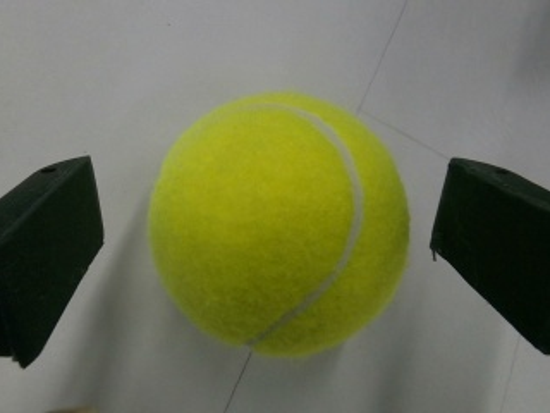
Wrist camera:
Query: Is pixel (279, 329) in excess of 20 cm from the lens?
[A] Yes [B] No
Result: B
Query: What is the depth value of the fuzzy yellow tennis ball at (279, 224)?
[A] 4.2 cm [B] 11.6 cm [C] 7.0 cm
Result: C
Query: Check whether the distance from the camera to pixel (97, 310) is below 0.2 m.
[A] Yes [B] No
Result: A
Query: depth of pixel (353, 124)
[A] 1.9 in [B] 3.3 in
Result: B
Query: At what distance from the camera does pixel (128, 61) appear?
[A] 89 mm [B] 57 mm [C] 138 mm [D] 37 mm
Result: C
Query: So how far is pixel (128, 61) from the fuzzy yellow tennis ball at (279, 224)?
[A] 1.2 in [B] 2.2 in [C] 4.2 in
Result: C
